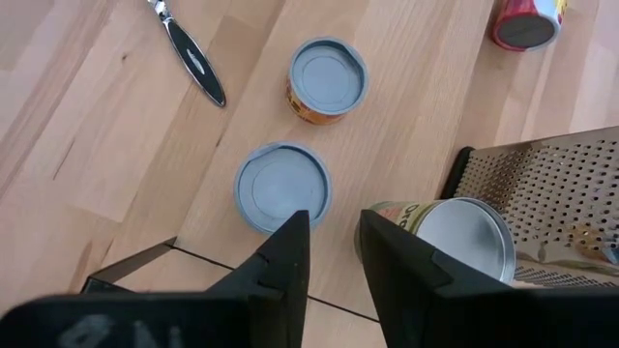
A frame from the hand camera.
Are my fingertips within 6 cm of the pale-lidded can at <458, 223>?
nope
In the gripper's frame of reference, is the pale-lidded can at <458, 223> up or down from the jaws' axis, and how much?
down 3.7 cm
